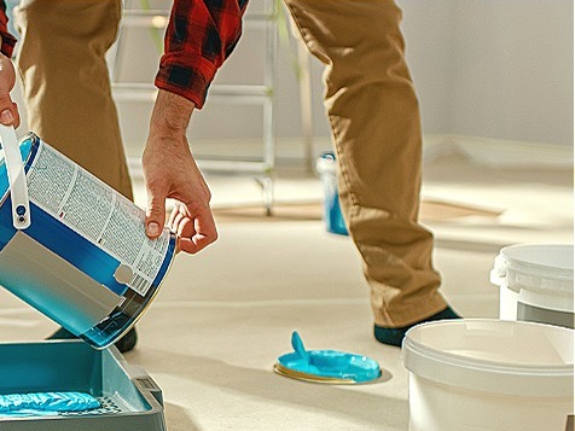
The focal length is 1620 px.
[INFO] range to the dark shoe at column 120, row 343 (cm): 203
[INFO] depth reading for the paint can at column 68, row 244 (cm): 153
